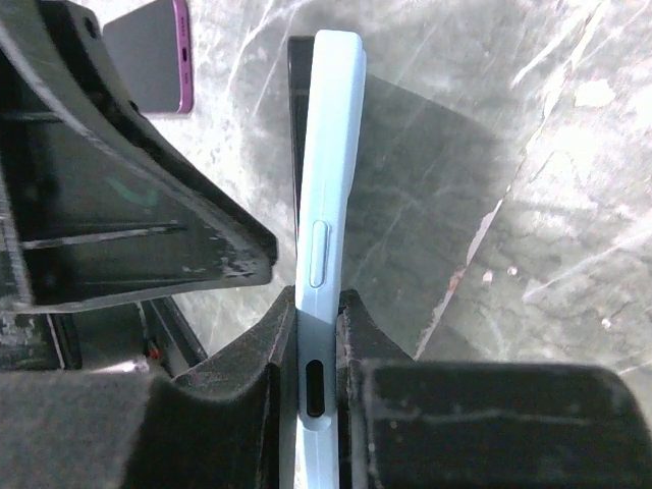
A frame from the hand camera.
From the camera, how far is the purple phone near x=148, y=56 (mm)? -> 316 millimeters
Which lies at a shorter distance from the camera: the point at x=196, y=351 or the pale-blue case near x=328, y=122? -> The pale-blue case near x=328, y=122
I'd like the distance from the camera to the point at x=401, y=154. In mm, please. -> 161 millimeters
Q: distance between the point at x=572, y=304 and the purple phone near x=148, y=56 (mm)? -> 313 millimeters
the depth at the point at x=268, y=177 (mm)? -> 231 millimeters
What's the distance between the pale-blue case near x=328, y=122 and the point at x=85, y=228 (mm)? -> 94 millimeters
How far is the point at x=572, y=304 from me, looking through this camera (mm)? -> 122 millimeters
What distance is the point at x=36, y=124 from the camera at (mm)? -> 138 millimeters
